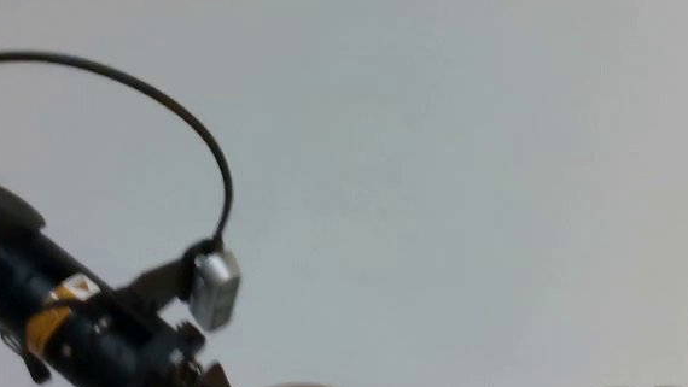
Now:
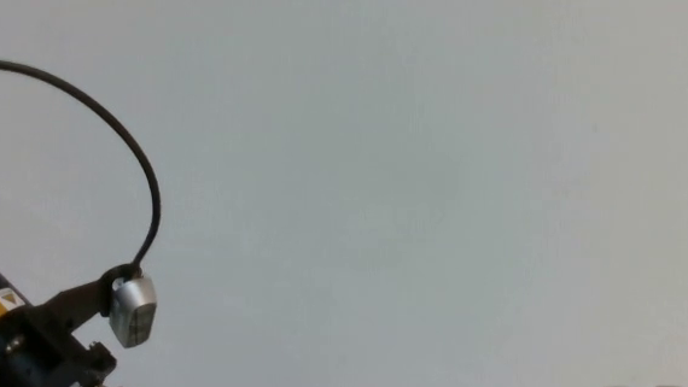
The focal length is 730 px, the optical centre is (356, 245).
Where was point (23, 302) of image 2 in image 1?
moved
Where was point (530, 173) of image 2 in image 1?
[590, 340]
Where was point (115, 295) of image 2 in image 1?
moved
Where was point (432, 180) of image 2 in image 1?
[489, 336]
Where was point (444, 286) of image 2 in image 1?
out of view
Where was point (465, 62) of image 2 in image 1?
[527, 225]
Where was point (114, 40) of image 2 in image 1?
[192, 177]
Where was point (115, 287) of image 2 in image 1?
moved
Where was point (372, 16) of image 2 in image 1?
[437, 174]
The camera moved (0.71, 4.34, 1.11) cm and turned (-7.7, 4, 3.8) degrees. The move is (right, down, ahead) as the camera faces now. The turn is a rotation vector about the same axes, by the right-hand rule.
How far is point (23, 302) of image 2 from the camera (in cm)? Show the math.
In image 1: it moved, so can't triangulate
Depth ≈ 42.6 cm
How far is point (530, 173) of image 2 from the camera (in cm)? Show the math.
In image 1: (590, 340)
Lens distortion: small
With the camera's turn undone = (590, 340) rotated by (7.7, -4, -3.8) degrees = (536, 227)
Shift in y = 227 - 173 = 54 px
Pixels from centre = 227 - 245 = -18 px
Depth = (focal length * move down - pixels from centre * move ahead) / shift = (730 * 4.34 - (-18) * 1.11) / 54 = (3168.2 - (-19.98)) / 54 = 3188.18 / 54 = 59.0 cm
